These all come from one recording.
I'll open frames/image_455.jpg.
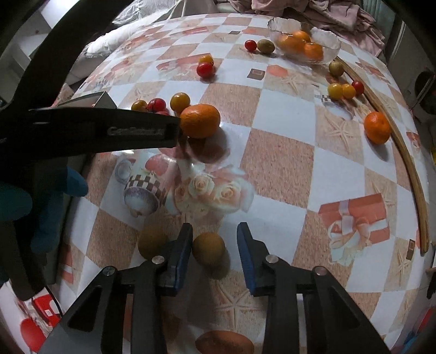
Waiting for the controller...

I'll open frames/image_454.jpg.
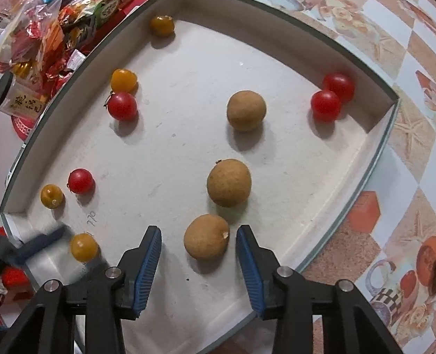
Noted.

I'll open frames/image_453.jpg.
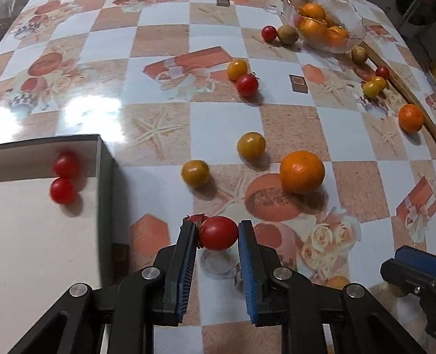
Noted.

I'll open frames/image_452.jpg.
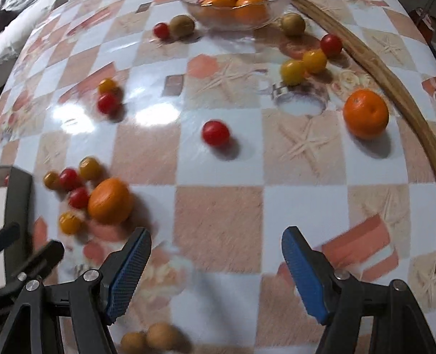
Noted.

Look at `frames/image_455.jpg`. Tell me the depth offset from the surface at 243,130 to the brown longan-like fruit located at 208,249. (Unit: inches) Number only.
-1.9

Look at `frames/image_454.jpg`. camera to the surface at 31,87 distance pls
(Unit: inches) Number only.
14.5

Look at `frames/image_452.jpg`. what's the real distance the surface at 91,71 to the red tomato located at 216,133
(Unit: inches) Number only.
7.7

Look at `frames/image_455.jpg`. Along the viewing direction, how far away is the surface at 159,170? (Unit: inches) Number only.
6.1

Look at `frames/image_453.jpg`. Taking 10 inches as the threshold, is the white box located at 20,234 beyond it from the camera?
No

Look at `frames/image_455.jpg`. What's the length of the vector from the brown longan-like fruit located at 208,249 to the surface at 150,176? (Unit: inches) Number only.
3.6

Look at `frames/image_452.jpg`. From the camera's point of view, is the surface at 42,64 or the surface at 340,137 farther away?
surface at 42,64

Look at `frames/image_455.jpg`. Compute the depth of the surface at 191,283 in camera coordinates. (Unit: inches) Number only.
4.7

